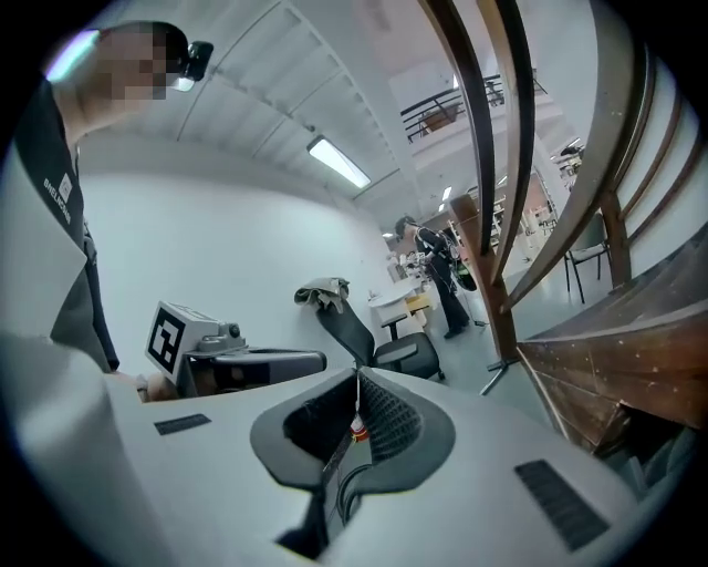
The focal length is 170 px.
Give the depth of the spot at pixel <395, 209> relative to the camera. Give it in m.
4.23 m

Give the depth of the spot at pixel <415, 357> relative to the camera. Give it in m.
1.04 m

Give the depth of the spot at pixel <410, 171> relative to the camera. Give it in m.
2.67 m

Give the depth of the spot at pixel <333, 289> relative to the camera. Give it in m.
1.07 m

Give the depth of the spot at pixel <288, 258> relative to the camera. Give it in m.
1.31 m

